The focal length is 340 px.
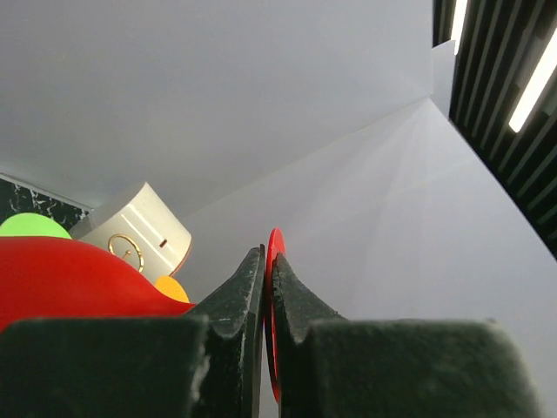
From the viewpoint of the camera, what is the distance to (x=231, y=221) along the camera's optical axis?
106.7 centimetres

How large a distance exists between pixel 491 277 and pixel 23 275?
836 millimetres

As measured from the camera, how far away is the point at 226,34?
2.114 ft

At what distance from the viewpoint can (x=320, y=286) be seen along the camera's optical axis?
88.0 centimetres

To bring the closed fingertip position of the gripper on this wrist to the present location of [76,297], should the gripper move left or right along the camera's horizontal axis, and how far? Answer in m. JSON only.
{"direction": "left", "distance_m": 0.080}

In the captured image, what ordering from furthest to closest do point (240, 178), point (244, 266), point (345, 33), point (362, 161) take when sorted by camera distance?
1. point (240, 178)
2. point (362, 161)
3. point (345, 33)
4. point (244, 266)

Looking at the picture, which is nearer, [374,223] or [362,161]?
[374,223]

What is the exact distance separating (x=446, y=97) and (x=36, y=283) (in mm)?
1653

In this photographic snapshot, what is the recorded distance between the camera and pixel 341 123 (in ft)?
3.164

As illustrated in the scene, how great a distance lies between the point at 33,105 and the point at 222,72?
36.5cm

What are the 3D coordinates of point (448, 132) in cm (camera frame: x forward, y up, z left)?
(88.3, 20.5, -46.0)

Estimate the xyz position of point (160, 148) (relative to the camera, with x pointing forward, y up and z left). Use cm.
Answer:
(84.1, 15.5, 27.6)

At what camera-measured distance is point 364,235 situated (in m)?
0.878

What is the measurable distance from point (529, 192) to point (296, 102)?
114.46 inches

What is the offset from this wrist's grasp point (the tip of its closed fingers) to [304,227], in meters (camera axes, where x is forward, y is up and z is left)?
(0.809, -0.027, -0.091)

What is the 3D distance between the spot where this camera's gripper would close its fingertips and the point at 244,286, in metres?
0.051

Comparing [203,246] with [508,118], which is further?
[508,118]

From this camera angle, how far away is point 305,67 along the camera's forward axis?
76.5 centimetres

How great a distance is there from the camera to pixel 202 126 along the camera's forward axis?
32.44 inches

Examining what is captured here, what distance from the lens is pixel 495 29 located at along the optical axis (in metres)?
2.424

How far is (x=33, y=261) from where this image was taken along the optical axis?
0.484 ft

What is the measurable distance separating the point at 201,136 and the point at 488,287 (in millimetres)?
745

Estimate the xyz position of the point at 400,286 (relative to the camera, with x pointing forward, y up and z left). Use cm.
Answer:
(80.1, -17.8, -30.3)

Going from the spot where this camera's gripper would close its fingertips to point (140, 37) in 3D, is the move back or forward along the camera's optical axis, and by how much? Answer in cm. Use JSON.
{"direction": "forward", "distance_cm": 44.7}

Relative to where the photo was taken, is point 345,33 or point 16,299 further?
point 345,33

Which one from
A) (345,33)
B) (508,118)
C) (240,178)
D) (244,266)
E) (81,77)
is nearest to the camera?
(244,266)

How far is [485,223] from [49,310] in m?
0.859
